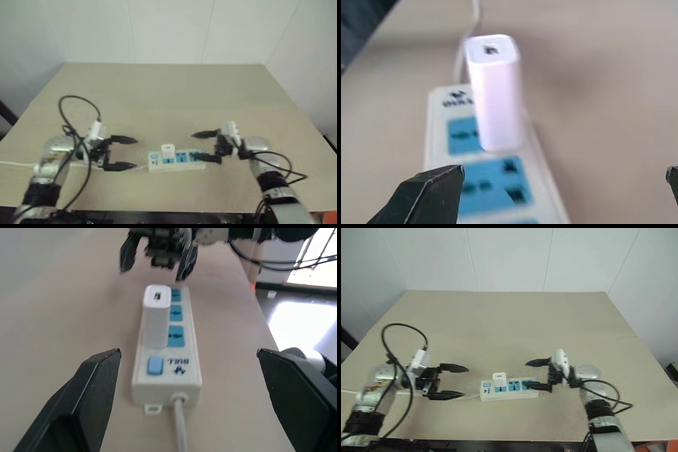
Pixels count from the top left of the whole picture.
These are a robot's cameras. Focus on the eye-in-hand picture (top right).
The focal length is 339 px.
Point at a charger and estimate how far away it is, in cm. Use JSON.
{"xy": [493, 90], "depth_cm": 16.6}
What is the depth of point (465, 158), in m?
0.184
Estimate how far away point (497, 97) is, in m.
0.168
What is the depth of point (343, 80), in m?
0.339
